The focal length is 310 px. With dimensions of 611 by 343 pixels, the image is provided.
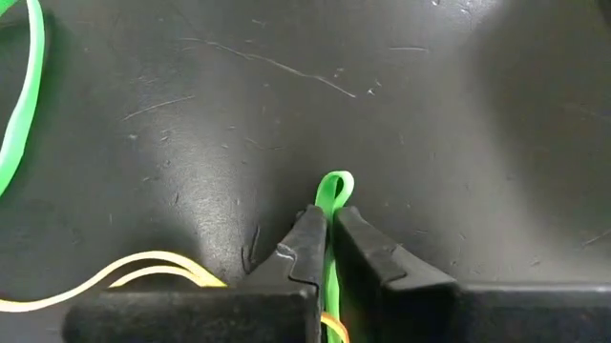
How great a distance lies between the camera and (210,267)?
9.0 centimetres

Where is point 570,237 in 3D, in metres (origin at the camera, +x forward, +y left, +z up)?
(0.099, -0.086, -0.022)

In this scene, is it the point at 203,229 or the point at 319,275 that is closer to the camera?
the point at 319,275

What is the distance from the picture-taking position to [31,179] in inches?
3.49

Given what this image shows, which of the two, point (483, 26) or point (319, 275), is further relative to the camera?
point (483, 26)

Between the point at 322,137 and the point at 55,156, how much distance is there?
0.079 meters

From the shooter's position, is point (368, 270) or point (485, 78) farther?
point (485, 78)

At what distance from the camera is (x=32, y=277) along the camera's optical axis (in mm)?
86

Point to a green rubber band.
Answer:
(333, 187)

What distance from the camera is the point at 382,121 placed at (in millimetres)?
98

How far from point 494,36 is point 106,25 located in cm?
12.6

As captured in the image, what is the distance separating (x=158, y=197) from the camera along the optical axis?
9.1cm

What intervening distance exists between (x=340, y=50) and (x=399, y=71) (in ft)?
0.067

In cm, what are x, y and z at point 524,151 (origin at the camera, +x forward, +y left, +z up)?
(10.1, -7.2, 0.6)

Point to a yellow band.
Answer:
(163,270)

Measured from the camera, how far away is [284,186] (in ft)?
0.309

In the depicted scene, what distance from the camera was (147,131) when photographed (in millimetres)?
93

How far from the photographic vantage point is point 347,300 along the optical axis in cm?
8.3
